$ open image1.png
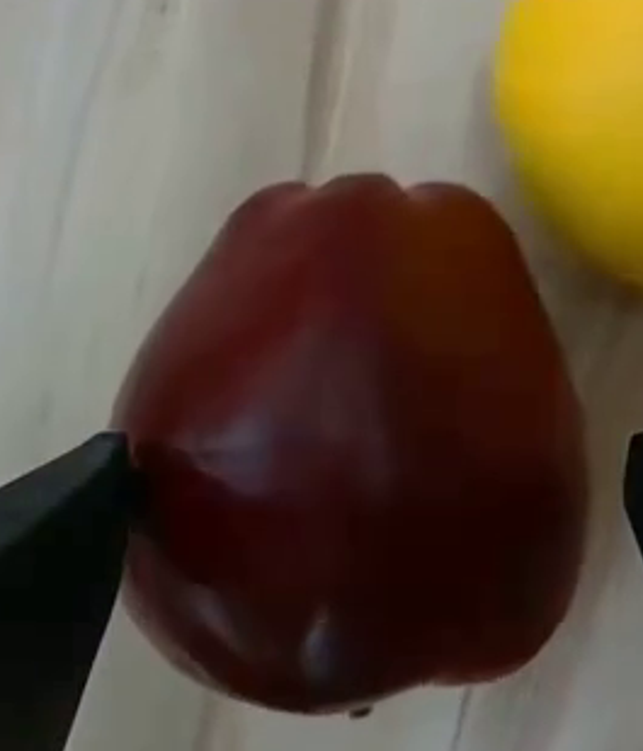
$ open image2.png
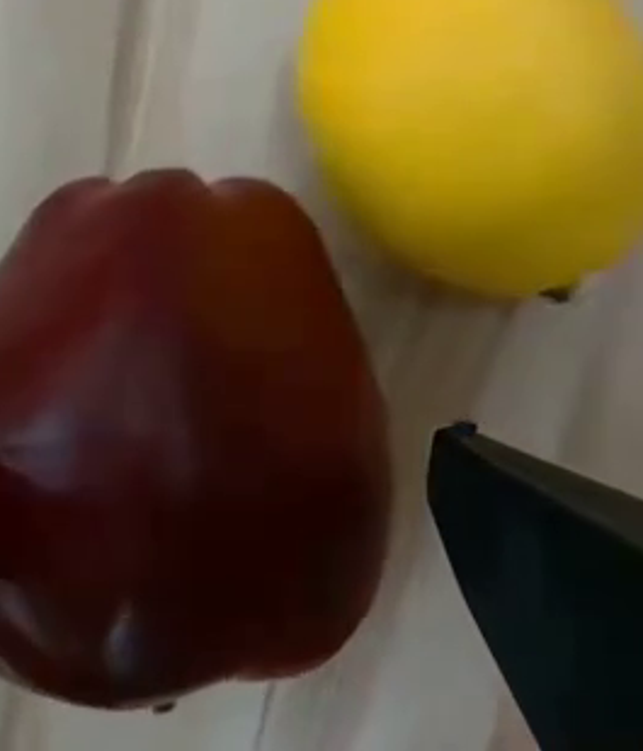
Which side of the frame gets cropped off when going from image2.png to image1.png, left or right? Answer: Right.
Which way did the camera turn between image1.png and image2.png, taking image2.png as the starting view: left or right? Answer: Left.
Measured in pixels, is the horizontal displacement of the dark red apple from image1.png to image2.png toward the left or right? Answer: Left.
